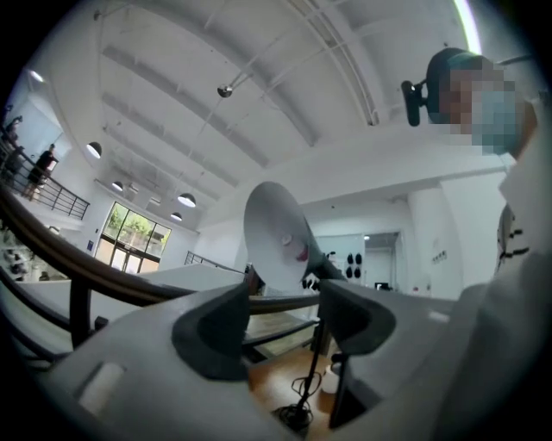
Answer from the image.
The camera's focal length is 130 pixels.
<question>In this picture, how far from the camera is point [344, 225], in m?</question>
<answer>3.47 metres</answer>
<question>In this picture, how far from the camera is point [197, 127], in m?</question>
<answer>2.49 metres</answer>
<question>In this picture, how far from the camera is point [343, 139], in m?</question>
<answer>2.00 metres</answer>
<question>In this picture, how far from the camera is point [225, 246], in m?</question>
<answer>3.43 metres</answer>
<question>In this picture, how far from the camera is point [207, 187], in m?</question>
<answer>4.28 metres</answer>
